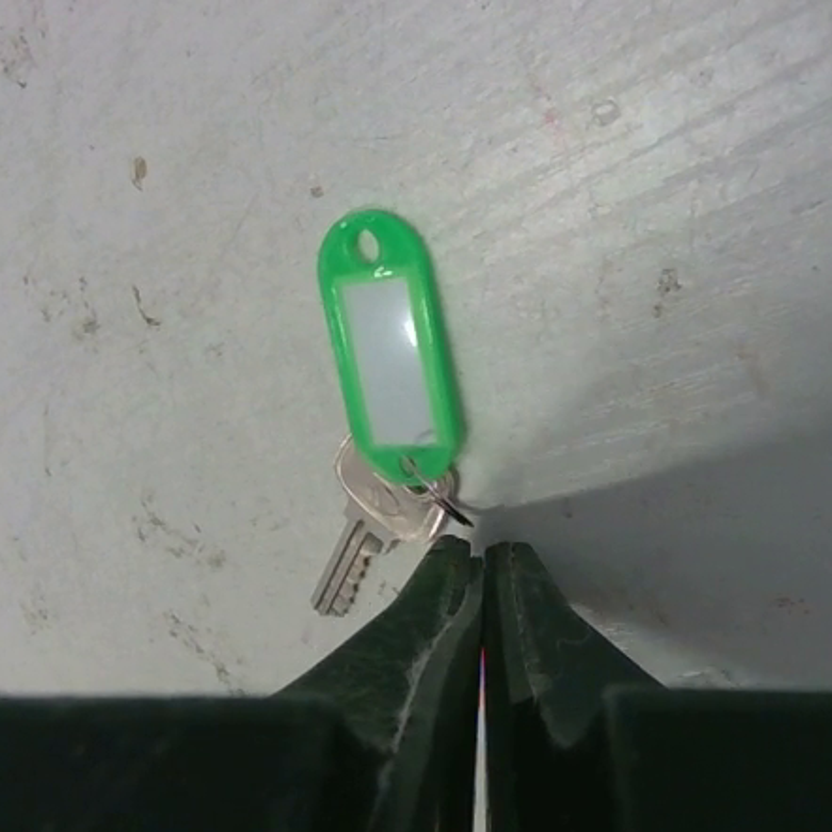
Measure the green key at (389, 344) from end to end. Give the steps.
Actual size: about 4.9 cm
Edge pixels: (362, 212), (419, 482)
Size in pixels = sqrt((419 - 362)^2 + (482 - 212)^2) = 276 px
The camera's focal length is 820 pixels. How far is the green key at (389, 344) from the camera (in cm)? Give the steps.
Depth = focal length * actual size / size in pixels = 820 * 4.9 / 276 = 14.6 cm
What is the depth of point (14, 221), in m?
0.18
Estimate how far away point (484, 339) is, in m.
0.14
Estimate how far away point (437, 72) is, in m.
0.12
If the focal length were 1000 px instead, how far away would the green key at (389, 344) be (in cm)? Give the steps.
Depth = focal length * actual size / size in pixels = 1000 * 4.9 / 276 = 17.8 cm
